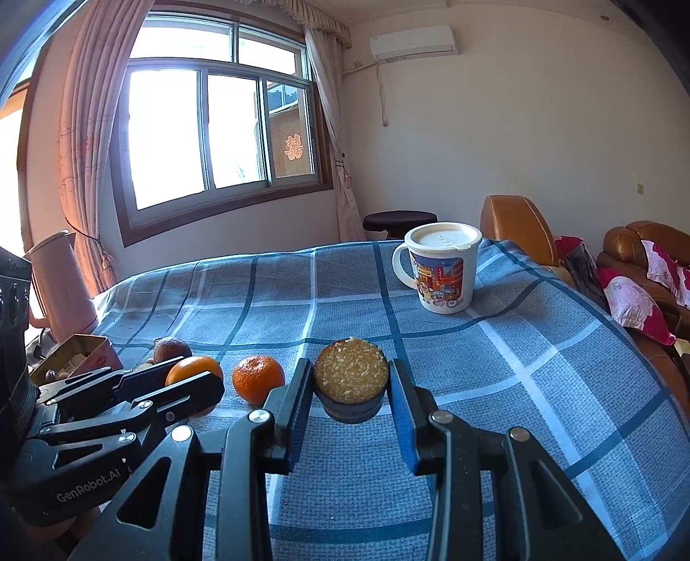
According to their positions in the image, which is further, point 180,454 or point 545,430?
point 545,430

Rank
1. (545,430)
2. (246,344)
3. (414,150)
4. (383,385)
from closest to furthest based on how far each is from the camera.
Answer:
(383,385)
(545,430)
(246,344)
(414,150)

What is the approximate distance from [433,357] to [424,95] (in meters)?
2.466

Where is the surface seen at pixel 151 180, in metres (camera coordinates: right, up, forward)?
(-1.051, 0.627, 1.026)

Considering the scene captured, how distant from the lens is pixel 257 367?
0.211 metres

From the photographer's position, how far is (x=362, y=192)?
2.472m

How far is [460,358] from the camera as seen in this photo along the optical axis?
24.3 cm

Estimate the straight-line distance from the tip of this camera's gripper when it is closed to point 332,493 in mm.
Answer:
90

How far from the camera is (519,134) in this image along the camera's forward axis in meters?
1.535

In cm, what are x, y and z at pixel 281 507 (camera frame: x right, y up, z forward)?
(-4.1, -13.1, 12.3)

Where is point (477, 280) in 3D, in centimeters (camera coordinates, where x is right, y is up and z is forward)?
(18.7, 2.4, 34.9)

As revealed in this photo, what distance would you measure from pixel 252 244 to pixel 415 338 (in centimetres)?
158.3

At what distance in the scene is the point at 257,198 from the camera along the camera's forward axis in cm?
161.3

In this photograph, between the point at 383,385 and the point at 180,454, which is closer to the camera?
the point at 180,454

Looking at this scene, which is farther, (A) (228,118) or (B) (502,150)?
(B) (502,150)

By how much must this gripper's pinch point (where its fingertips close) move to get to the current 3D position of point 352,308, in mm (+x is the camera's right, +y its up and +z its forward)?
(5, 21, 233)

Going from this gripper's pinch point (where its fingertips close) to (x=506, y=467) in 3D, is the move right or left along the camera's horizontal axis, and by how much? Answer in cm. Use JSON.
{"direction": "right", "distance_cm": 4.5}

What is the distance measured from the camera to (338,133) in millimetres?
2077

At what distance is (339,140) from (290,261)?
2.173 metres

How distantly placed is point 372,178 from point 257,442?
2602 mm

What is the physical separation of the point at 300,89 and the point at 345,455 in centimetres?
257.9

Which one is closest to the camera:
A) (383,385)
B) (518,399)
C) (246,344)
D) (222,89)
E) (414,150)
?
(383,385)

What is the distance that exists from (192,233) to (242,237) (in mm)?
366

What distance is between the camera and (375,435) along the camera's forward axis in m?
0.179

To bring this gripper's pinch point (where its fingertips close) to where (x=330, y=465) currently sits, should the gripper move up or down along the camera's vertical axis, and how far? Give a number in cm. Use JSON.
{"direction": "down", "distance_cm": 8.0}

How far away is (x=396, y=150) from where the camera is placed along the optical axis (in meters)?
2.143

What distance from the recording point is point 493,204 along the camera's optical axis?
111.6 cm
